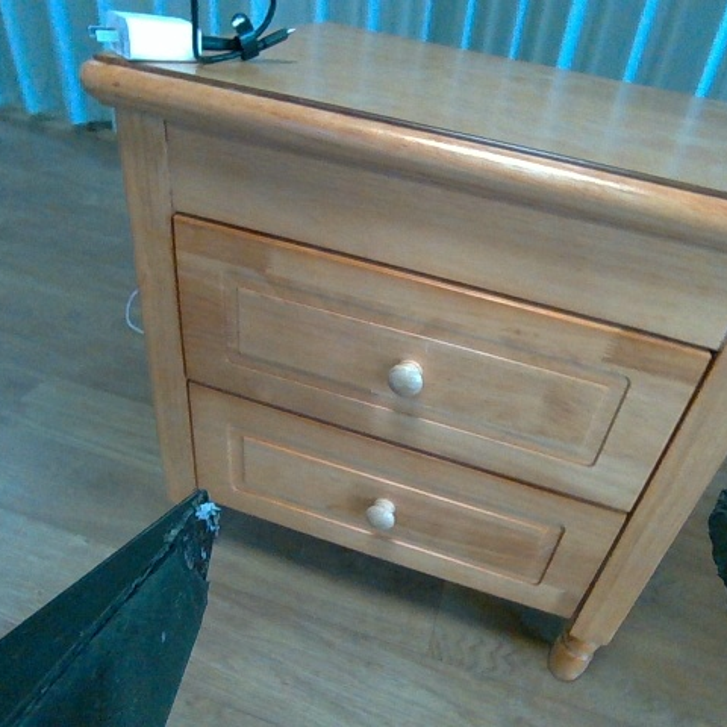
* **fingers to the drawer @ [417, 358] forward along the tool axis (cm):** 30
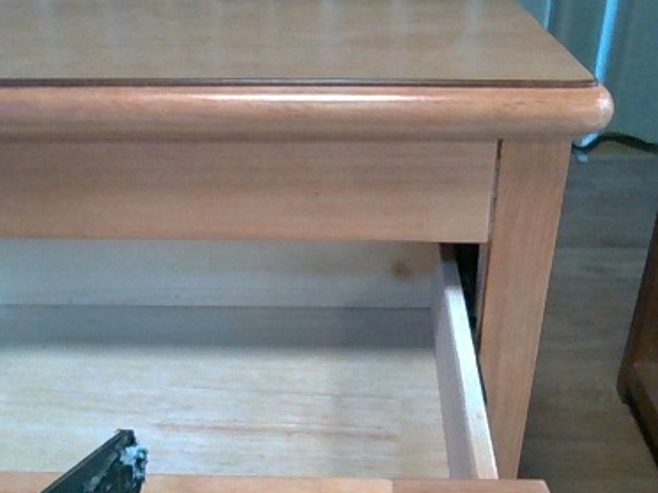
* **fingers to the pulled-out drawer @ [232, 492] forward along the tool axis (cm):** 10
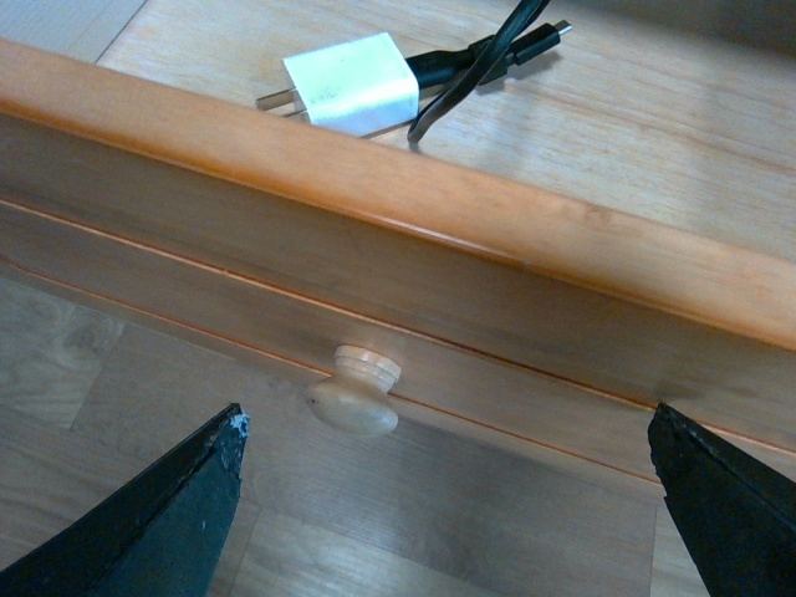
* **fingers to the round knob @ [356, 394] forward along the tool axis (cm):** 1
